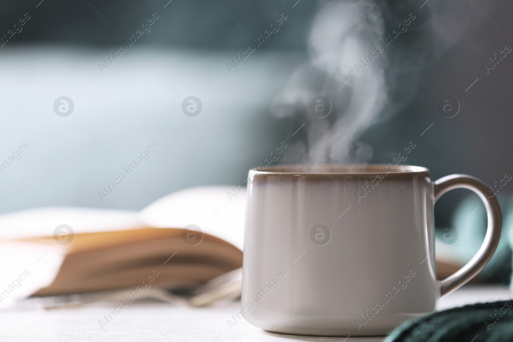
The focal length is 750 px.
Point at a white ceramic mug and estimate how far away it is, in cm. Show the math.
Position in the image: (348, 248)
Edge pixels: (243, 264), (500, 223)
Span in the image = √((500 − 243)² + (264 − 223)²) = 260 px
Actual span ≈ 11.6 cm
Depth = focal length × actual span / span in the image = 750 × 11.6 / 260 = 33.5 cm
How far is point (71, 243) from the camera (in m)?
0.453
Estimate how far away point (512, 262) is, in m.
0.458
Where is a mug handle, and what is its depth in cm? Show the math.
Position in the image: (490, 229)
Edge pixels: (469, 280), (472, 177)
Span in the image = √((472 − 469)² + (280 − 177)²) = 103 px
Actual span ≈ 4.8 cm
Depth = focal length × actual span / span in the image = 750 × 4.8 / 103 = 35.0 cm
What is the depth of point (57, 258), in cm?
45.1
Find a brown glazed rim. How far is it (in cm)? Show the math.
Position in the image: (343, 171)
Edge pixels: (249, 172), (428, 171)
Span in the image = √((428 − 249)² + (172 − 171)²) = 179 px
Actual span ≈ 9.0 cm
Depth = focal length × actual span / span in the image = 750 × 9.0 / 179 = 37.7 cm
